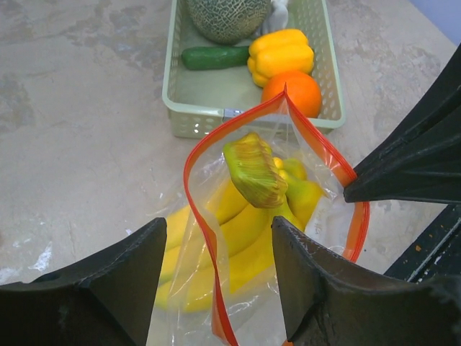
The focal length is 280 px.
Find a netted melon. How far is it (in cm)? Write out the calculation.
Location: (226, 21)
Edges: (192, 22), (262, 22)
Size in the image = 262 - 192 = 70 px
True size: about 9.5 cm
Distance = focal length * true size / size in the image = 280 * 9.5 / 70 = 38.0 cm
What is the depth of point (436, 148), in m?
0.140
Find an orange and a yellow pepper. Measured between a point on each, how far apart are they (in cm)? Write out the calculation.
Orange: pixel (303, 89), depth: about 34.2 cm
Yellow pepper: pixel (282, 50), depth: about 36.7 cm
Offset in the image plane: about 6.3 cm
Depth offset = 36.7 - 34.2 = 2.5 cm
Total distance = sqrt(offset in the image plane^2 + depth offset^2) = sqrt(6.3^2 + 2.5^2) = 6.8 cm
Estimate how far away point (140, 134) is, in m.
0.358
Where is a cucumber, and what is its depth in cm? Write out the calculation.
Location: (197, 58)
Edges: (181, 59), (248, 57)
Size in the image = sqrt((248 - 181)^2 + (59 - 57)^2) = 67 px
True size: about 9.6 cm
Distance = focal length * true size / size in the image = 280 * 9.6 / 67 = 40.1 cm
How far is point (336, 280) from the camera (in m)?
0.074
